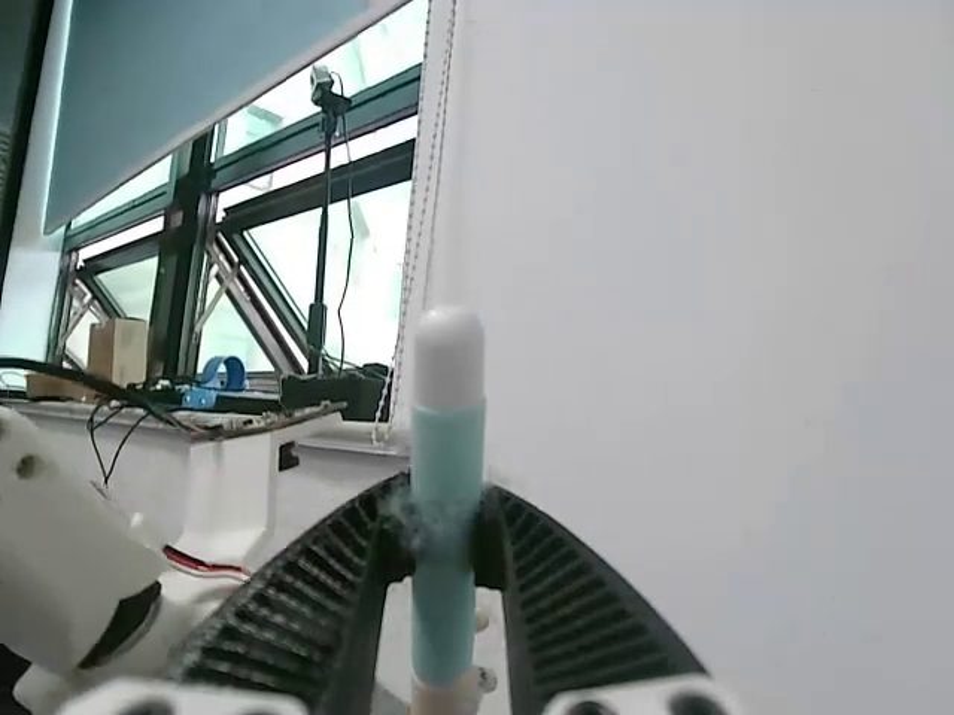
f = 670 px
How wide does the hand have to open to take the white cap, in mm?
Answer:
12 mm.
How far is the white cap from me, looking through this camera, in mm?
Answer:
115 mm.
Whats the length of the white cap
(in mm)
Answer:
18 mm.
